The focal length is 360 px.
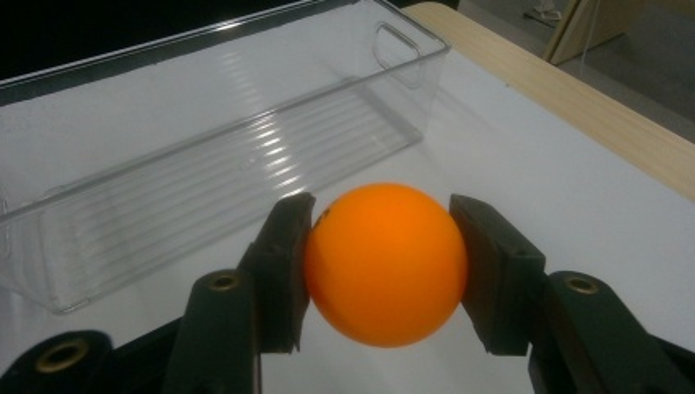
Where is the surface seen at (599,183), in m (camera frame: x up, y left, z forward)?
(0.009, -0.174, 0.244)

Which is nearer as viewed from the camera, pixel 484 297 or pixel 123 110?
pixel 484 297

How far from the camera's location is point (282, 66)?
265 mm

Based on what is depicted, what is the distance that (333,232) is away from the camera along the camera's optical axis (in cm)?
8.1

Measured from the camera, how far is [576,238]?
0.710 ft

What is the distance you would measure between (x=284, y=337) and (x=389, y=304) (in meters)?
0.022

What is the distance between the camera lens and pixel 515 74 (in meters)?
0.352

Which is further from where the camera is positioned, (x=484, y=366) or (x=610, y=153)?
(x=610, y=153)

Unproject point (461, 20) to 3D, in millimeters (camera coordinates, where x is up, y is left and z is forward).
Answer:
(206, -134, 416)

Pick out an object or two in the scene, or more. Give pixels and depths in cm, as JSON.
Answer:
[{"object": "small orange ball", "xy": [386, 261], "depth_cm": 7.5}]

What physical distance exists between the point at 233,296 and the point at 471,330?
15.4 centimetres

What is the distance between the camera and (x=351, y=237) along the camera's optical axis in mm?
78

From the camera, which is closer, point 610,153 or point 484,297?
point 484,297

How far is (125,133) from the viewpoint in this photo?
0.234 metres

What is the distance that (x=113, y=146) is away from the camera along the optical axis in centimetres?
23.5

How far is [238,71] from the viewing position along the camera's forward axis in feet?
0.813

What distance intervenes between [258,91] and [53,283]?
0.574 ft

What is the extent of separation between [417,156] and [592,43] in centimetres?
174.9
